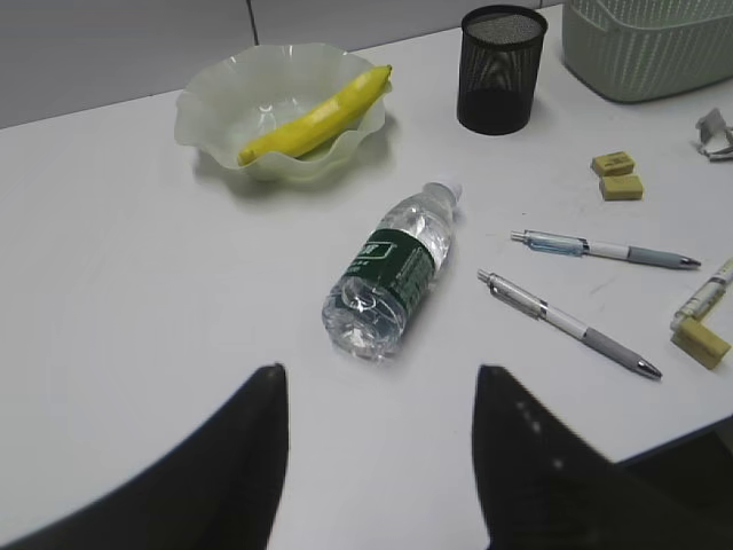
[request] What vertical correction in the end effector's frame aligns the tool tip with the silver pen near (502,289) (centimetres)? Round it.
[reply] down 11 cm
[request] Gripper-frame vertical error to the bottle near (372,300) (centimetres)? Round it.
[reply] down 9 cm
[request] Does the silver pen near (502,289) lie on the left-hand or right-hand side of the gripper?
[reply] right
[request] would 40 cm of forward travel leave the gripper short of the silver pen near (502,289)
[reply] no
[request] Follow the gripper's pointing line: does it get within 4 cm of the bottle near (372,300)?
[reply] no
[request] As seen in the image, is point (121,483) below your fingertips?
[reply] yes
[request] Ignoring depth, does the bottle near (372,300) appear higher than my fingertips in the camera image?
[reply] yes
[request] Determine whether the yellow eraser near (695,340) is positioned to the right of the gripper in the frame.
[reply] yes
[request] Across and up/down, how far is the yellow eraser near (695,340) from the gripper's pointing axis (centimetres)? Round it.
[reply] right 22 cm and down 12 cm
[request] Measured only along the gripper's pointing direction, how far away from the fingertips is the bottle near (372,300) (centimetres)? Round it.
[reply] 24 cm
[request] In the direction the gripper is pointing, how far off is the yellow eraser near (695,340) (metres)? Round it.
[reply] 0.24 m
